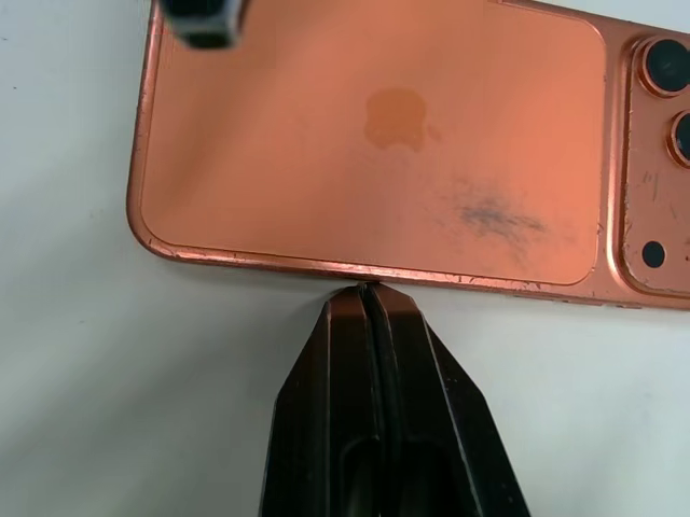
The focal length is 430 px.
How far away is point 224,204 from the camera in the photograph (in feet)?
0.282

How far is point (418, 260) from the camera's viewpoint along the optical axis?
93 mm

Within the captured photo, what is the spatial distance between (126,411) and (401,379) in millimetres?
62

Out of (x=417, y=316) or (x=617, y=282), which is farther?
(x=617, y=282)

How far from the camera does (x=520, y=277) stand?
9.6cm

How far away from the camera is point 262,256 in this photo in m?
0.088

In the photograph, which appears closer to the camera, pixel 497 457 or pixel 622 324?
pixel 497 457

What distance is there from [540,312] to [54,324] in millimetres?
115

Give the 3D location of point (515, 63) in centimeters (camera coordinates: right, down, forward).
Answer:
(4.1, -4.6, 9.8)

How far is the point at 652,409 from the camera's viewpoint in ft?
0.356

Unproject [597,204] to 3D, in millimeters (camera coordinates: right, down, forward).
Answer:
(61, -13, 100)

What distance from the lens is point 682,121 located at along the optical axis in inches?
4.08

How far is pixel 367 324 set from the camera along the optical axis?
73 millimetres

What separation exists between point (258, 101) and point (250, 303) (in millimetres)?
43

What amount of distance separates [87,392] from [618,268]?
0.405 ft

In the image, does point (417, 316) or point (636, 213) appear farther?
point (636, 213)

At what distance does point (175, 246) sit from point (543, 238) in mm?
81

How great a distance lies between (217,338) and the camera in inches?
3.68

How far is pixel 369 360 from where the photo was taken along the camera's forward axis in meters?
0.066

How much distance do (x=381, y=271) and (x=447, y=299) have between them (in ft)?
0.071

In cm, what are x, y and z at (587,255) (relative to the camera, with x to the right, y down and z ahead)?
(5.8, 0.0, 9.8)
